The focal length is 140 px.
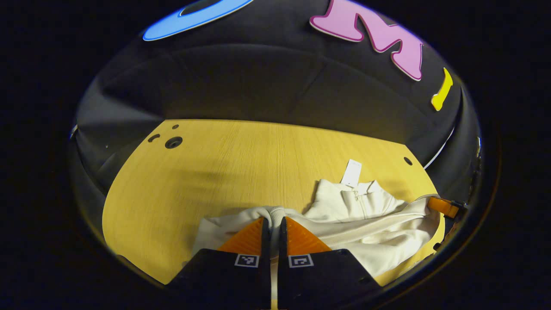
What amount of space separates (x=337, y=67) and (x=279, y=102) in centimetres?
17.7

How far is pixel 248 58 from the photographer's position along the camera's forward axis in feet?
0.694

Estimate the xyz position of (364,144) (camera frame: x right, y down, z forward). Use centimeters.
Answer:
(29.5, -5.1, 38.4)

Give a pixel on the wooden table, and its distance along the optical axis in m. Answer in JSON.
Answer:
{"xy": [215, 163], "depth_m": 0.267}

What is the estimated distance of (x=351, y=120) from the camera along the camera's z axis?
1.175 ft

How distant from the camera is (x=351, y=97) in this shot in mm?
284

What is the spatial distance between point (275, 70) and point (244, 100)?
0.383ft

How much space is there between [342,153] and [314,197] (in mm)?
179

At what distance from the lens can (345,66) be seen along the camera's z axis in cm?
20.3

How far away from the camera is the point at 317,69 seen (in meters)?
0.233

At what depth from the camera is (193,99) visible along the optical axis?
299 mm

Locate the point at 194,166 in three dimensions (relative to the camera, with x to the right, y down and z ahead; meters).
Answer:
(-0.167, 0.019, 0.254)

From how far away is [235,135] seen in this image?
13.34 inches

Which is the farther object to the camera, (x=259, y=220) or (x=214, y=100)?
(x=214, y=100)

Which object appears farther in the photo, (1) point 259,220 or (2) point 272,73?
(2) point 272,73

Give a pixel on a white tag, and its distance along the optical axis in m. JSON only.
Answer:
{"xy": [351, 172], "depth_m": 0.290}

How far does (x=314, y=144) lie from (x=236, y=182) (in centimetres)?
22.6

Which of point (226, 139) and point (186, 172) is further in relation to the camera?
point (226, 139)

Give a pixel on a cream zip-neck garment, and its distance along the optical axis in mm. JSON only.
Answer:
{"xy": [366, 215], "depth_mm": 199}

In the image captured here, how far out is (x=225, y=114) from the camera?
1.188 ft
